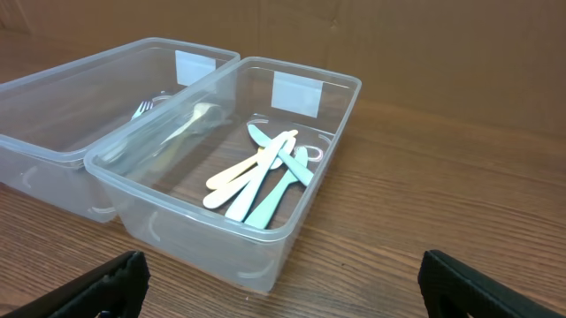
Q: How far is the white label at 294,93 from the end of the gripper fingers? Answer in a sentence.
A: The white label at 294,93 lies roughly 395 millimeters from the fingertips.
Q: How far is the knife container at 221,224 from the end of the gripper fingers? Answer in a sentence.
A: The knife container at 221,224 lies roughly 107 millimeters from the fingertips.
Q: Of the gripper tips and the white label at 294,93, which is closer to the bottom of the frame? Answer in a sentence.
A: The gripper tips are closer to the bottom edge than the white label at 294,93.
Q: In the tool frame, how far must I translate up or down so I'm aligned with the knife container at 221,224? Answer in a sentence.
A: The gripper's vertical error to the knife container at 221,224, expressed in its own frame, is 50 millimeters down.
